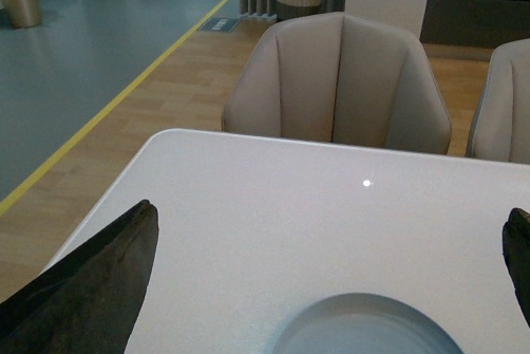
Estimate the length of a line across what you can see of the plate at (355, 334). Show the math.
Real size ≈ 17.7 cm
Edges: (281, 334), (448, 334)
Apparent size = 448 − 281 = 167 px
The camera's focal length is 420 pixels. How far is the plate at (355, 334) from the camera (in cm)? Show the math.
Distance = focal length × real size / apparent size = 420 × 17.7 / 167 = 44.5 cm
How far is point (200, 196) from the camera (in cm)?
67.2
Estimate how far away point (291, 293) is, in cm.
50.9
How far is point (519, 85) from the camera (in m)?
0.828
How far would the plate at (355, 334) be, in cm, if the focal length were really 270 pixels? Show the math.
Distance = focal length × real size / apparent size = 270 × 17.7 / 167 = 28.6 cm
